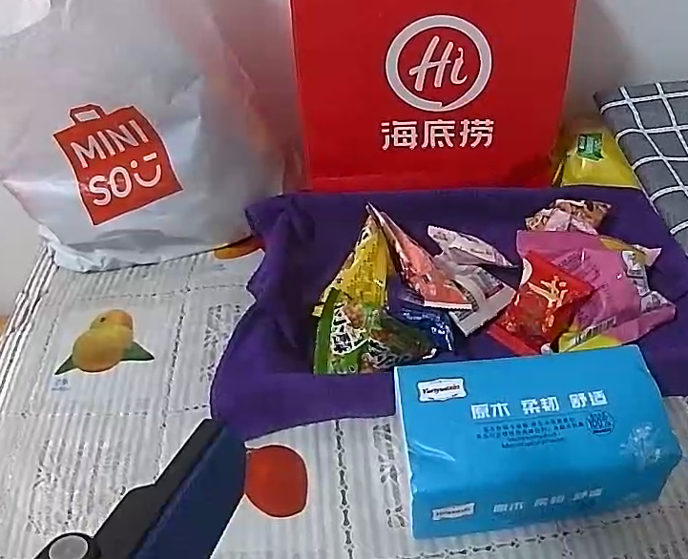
> Please estimate how far the red paper bag at pixel (435, 50) lies from the yellow packet at pixel (589, 159). Report lengths in mm. Leave out the unit.
199
> how far away is the purple cloth at pixel (278, 336) from the camera in this shot
Report lengths in mm. Leave out the unit.
403
> What's the distance to the yellow packet at pixel (589, 159) from the camera position? Report lengths in mm. Leave out the unit.
519
> What depth would a depth sensor at the camera report for the blue tissue pack at pixel (532, 436)? Report lengths in mm. Leave out the unit.
292
> Compute the depth of the white Miniso plastic bag at pixel (88, 99) in camera coordinates. Report lengths in mm. Leave out the unit.
399
> closest to cam between the red paper bag at pixel (435, 50) and point (166, 507)?
point (166, 507)
> Along the viewing direction, how far away is point (530, 514)? Report lengths in mm. Leave out the unit.
301
